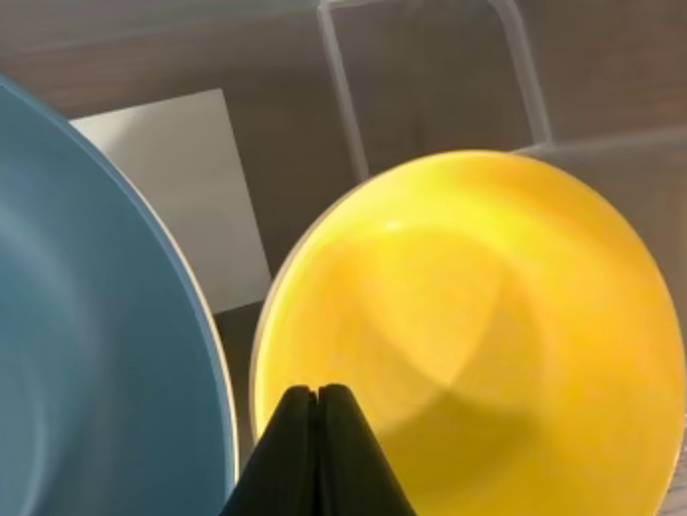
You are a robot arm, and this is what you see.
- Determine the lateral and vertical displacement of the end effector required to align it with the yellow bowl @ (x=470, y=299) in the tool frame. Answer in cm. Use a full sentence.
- Aligning the claw with the yellow bowl @ (x=470, y=299) in the gripper's frame takes 4.7 cm right and 4.9 cm down.
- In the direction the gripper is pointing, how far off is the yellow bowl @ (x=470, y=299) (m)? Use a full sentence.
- In the pointing direction, the distance still to close between the jaws and the yellow bowl @ (x=470, y=299) is 0.098 m.
